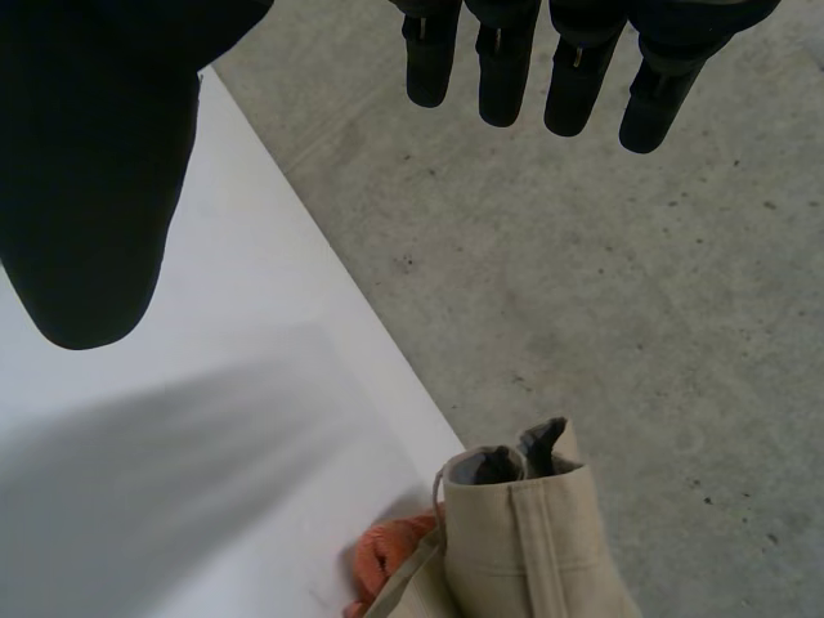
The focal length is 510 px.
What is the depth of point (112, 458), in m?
0.227
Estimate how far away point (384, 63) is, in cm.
65.9
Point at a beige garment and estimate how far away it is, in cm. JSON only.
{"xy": [528, 552], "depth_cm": 20.9}
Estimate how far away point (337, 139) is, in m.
0.682
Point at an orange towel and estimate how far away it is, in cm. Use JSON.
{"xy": [388, 543], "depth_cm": 28.6}
